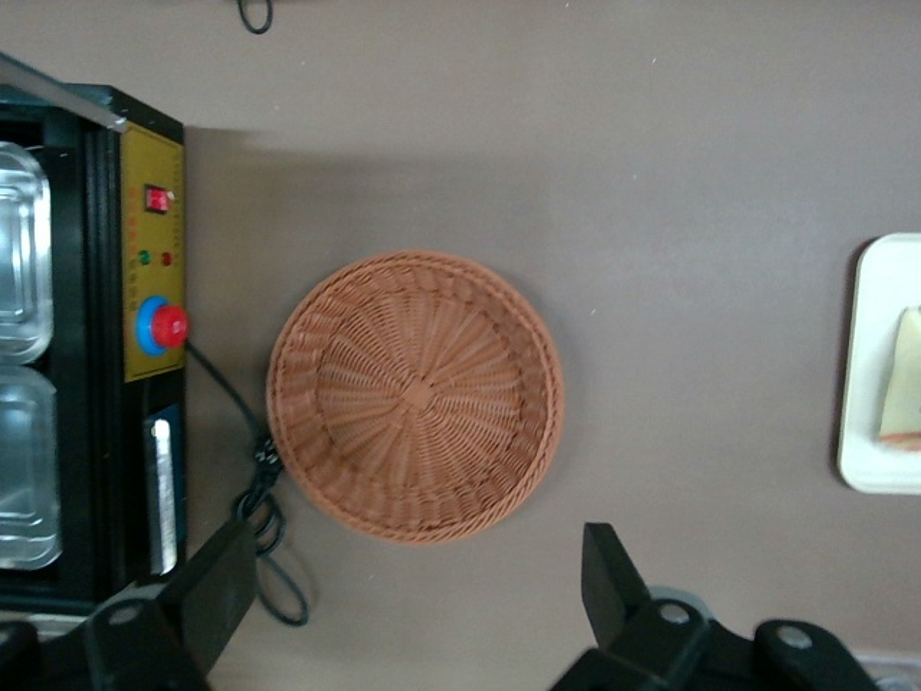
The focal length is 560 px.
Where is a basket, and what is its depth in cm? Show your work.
Pixel: (413, 387)
Edge pixels: (268, 396), (563, 396)
Apparent span = 563 - 268 = 295 px
Real span ≈ 29.0 cm
Depth = focal length · real span / apparent span = 560 · 29.0 / 295 = 55.1 cm
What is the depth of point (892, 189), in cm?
55.3
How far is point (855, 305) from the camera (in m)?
0.564
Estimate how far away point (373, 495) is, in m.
0.590
